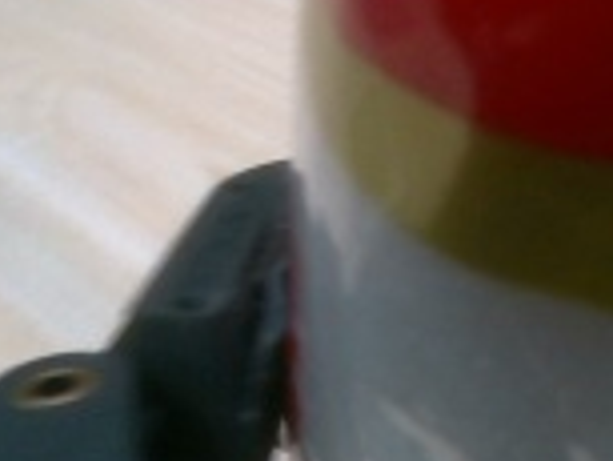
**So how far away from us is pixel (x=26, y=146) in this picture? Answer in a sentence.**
The photo places pixel (x=26, y=146) at a depth of 27 centimeters.

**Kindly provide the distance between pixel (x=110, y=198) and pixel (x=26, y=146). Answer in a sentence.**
Taking depth into account, pixel (x=110, y=198) and pixel (x=26, y=146) are 4 centimeters apart.

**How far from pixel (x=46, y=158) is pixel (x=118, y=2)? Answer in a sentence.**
The distance of pixel (x=118, y=2) from pixel (x=46, y=158) is about 10 centimeters.

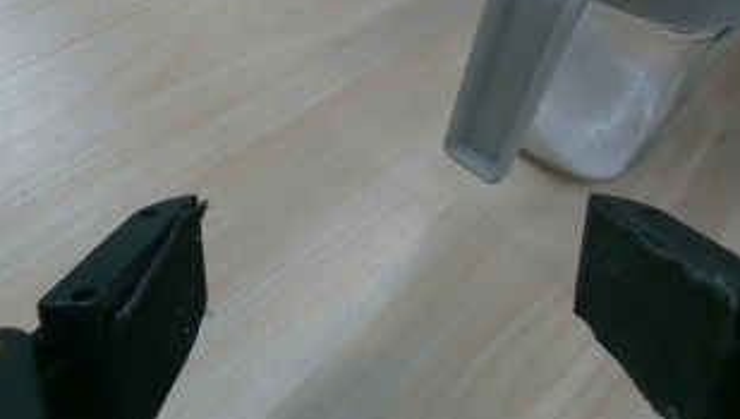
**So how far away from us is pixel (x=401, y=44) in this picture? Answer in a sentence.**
The photo places pixel (x=401, y=44) at a depth of 23 centimeters.

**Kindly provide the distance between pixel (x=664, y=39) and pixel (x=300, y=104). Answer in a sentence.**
Taking depth into account, pixel (x=664, y=39) and pixel (x=300, y=104) are 13 centimeters apart.

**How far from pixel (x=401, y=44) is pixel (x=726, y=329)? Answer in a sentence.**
The distance of pixel (x=726, y=329) from pixel (x=401, y=44) is about 19 centimeters.

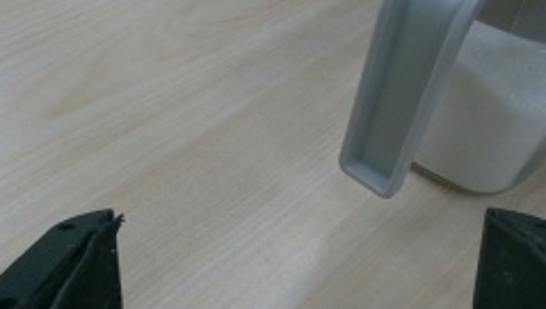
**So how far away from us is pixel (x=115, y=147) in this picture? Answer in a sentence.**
The photo places pixel (x=115, y=147) at a depth of 20 centimeters.

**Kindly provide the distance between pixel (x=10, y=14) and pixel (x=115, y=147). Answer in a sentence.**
Taking depth into account, pixel (x=10, y=14) and pixel (x=115, y=147) are 12 centimeters apart.

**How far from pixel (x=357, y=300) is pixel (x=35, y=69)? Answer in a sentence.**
The distance of pixel (x=35, y=69) from pixel (x=357, y=300) is about 18 centimeters.

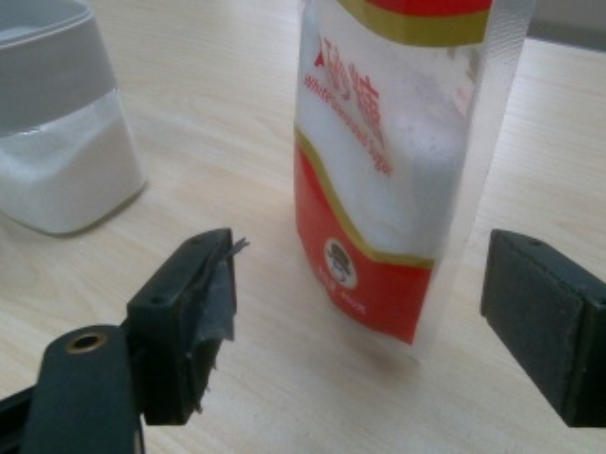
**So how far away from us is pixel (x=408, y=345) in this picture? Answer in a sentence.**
The photo places pixel (x=408, y=345) at a depth of 18 centimeters.

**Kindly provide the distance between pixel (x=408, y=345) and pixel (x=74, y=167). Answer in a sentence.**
Taking depth into account, pixel (x=408, y=345) and pixel (x=74, y=167) are 19 centimeters apart.

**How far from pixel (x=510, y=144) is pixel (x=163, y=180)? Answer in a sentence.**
The distance of pixel (x=163, y=180) from pixel (x=510, y=144) is about 25 centimeters.

